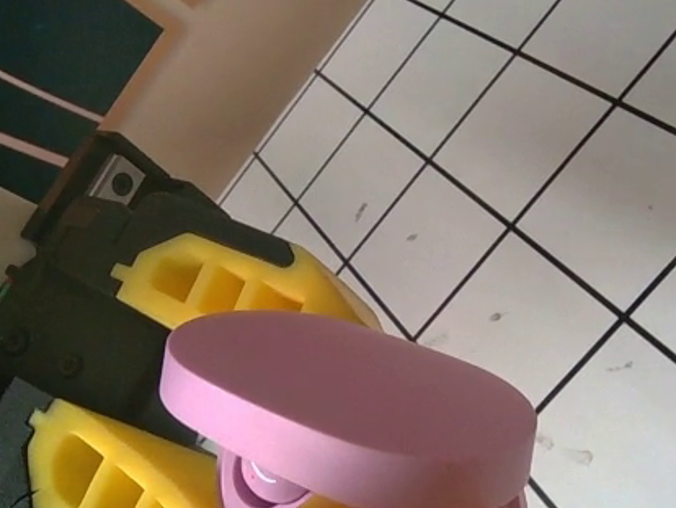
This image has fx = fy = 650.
Q1. Tell me how far into the scene the point at 467,92 sits, measured from the camera. Answer in mm.
A1. Maybe 488mm.

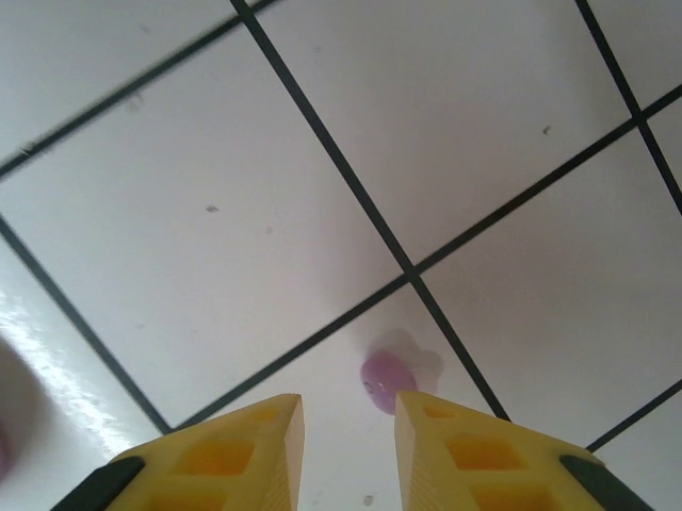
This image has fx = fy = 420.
Q2. Tell me how far into the scene the point at 158,348 sits, measured from the camera. Answer in mm.
A2. Maybe 139mm.

